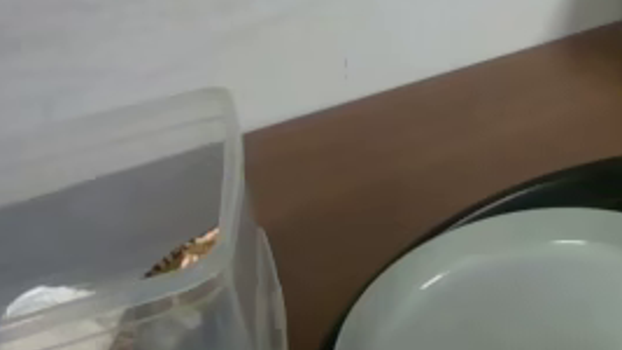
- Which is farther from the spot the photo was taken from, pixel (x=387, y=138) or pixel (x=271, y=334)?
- pixel (x=387, y=138)
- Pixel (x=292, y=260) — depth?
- roughly 46.8 centimeters
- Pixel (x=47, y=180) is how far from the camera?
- roughly 46.1 centimeters
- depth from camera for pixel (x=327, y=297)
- roughly 42.8 centimeters
